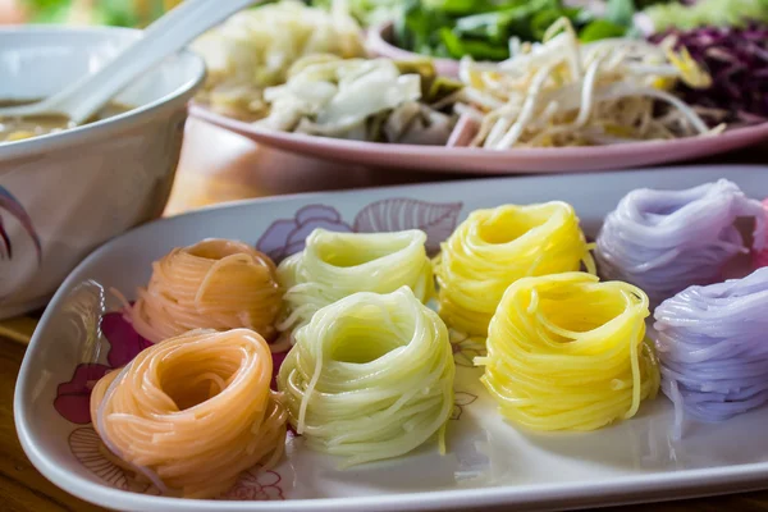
The distance from the camera to the coiled noodle bundle at (x=193, y=411) is 0.312 m.
From the camera's viewpoint, the farther of the surface at (x=192, y=383) and the surface at (x=476, y=191) is the surface at (x=476, y=191).
The z-distance from the camera to the purple noodle nest at (x=676, y=237) is 0.373 m.
